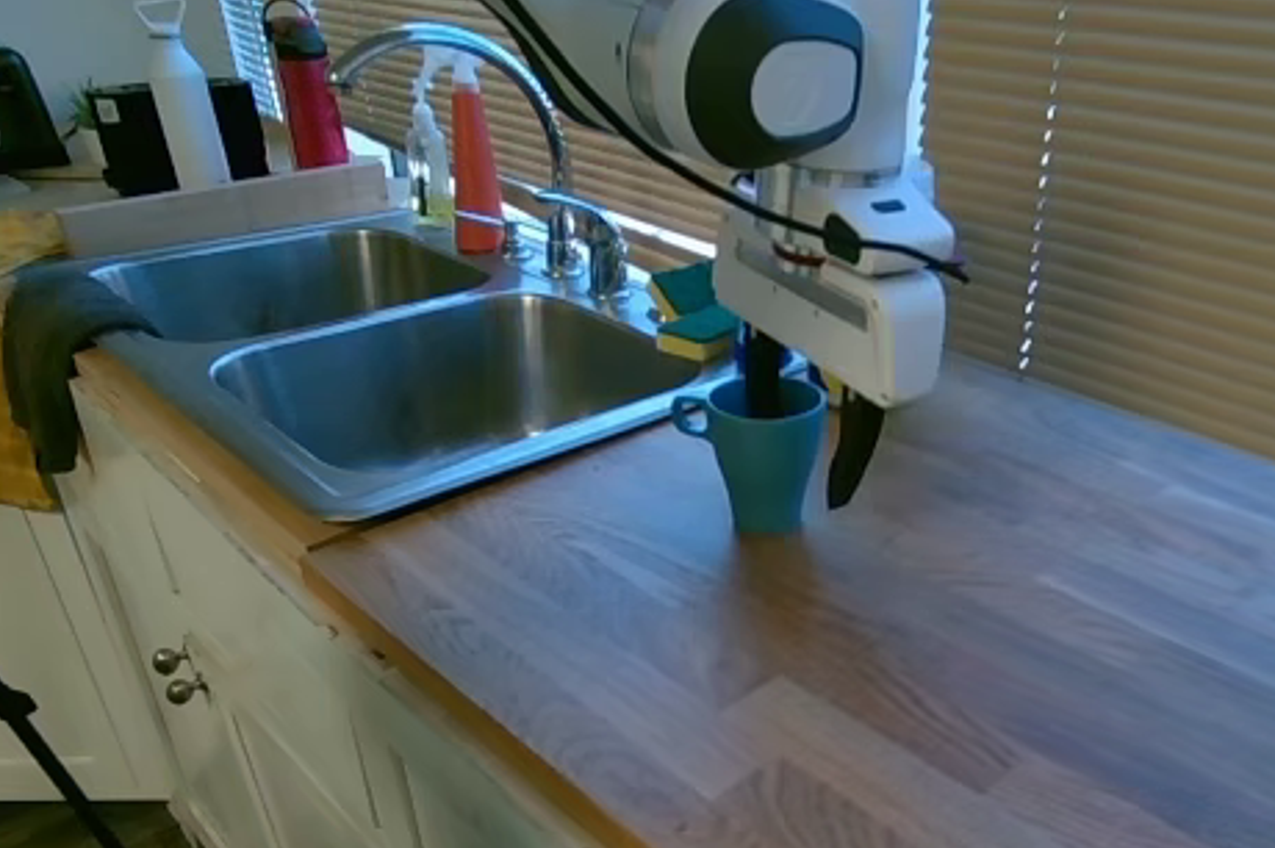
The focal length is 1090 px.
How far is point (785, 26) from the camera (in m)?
0.510
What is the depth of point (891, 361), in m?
0.616
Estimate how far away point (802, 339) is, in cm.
68.5
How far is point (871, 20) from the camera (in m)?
0.564
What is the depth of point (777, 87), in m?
0.526
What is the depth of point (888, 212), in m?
0.606
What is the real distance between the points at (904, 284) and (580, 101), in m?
0.202
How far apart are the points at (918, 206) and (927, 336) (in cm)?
7.4
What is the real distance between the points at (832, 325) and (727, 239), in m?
0.122
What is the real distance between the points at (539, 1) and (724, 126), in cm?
12.8
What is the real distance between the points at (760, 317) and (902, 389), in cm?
13.8
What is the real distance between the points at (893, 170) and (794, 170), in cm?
5.9
